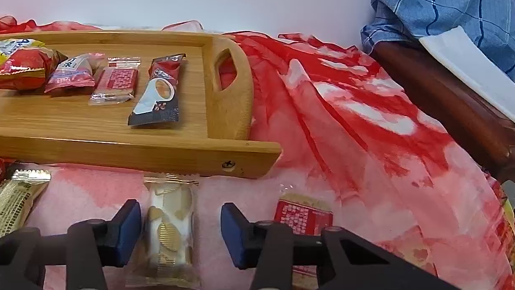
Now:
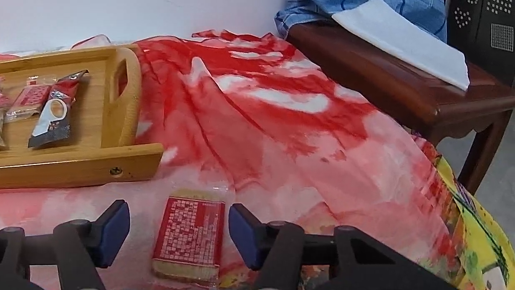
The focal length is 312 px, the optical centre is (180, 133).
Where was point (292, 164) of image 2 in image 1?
[389, 184]
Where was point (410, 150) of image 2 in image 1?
[482, 187]
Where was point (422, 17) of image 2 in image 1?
[496, 54]
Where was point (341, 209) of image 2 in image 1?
[429, 235]
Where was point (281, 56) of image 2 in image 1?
[366, 71]
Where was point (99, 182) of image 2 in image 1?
[205, 173]
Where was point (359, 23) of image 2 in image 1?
[442, 51]
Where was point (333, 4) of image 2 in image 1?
[418, 27]
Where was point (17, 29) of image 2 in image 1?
[100, 3]
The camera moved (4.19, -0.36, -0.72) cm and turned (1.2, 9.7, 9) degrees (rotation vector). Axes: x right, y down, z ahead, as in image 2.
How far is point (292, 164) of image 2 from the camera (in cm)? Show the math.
Match in image 1: (389, 184)
Lens distortion: too large to triangulate
Depth by eye ≈ 22.4 cm
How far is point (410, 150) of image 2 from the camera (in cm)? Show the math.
Match in image 1: (482, 187)
Lens distortion: too large to triangulate
Depth by eye ≈ 25.9 cm
